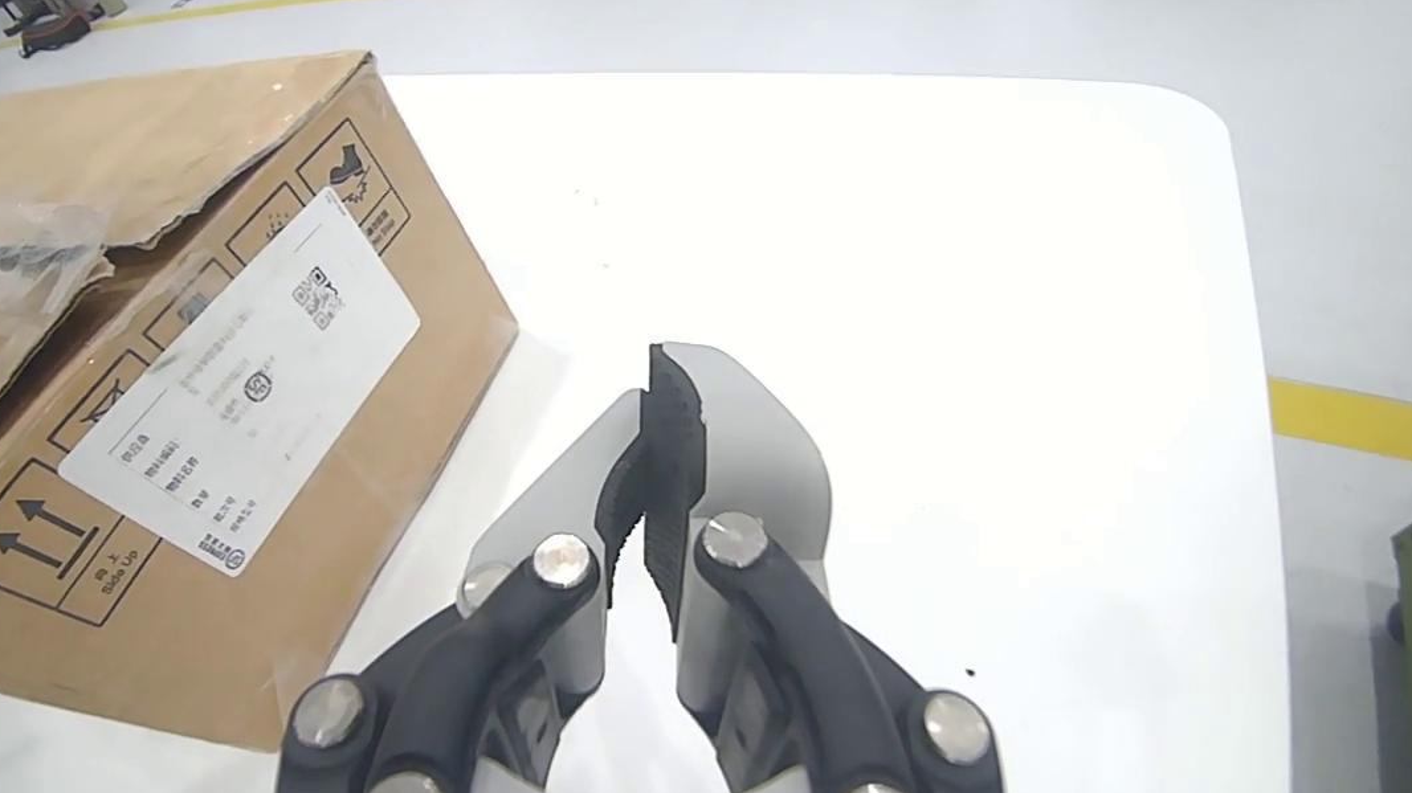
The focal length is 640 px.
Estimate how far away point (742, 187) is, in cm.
40.2
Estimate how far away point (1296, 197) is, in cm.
105.8
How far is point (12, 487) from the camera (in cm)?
16.2
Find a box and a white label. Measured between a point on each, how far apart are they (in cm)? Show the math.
Box: pixel (201, 273), depth ≈ 20.0 cm
White label: pixel (237, 409), depth ≈ 21.8 cm
Difference in the image plane ≈ 4.4 cm
Depth difference = 21.8 − 20.0 = 1.8 cm
Straight-line distance = √(difference in the image plane² + depth difference²) = √(4.4² + 1.8²) = 4.8 cm
